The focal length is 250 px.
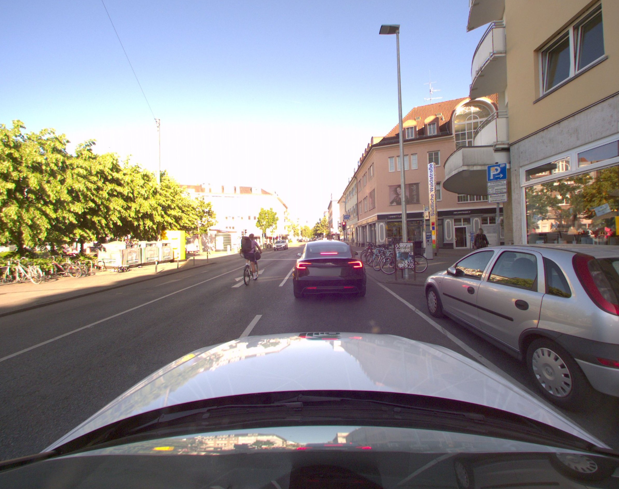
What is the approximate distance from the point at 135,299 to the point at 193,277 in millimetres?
4128

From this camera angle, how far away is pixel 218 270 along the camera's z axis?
1434cm

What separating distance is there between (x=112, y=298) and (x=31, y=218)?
7188mm

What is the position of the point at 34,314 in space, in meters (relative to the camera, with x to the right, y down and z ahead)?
(-6.53, 1.63, 6.24)

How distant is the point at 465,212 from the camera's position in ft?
78.0

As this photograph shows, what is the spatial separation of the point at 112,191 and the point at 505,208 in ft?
66.0

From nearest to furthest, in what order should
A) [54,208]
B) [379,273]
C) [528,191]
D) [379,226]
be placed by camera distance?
[528,191], [379,273], [54,208], [379,226]

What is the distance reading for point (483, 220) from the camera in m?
23.6

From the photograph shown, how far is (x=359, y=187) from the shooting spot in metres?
37.9

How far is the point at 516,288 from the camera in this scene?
270 centimetres

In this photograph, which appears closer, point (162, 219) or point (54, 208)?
point (54, 208)

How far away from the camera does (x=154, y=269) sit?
15.1 metres

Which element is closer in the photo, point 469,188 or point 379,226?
point 469,188

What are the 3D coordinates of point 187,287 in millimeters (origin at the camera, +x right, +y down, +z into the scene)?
(-4187, 1433, 8823)

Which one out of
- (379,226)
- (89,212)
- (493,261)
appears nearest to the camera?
(493,261)

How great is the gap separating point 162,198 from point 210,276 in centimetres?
1047

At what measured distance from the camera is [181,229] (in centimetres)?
2281

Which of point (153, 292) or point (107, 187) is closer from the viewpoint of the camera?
point (153, 292)

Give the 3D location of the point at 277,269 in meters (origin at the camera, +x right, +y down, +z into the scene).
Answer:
(-1.59, 1.23, 12.71)

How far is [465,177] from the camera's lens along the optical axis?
32.3ft

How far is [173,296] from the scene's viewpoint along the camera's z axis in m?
7.45

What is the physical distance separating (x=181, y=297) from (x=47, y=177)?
35.0ft

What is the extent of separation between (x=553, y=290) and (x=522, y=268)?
1.46 ft
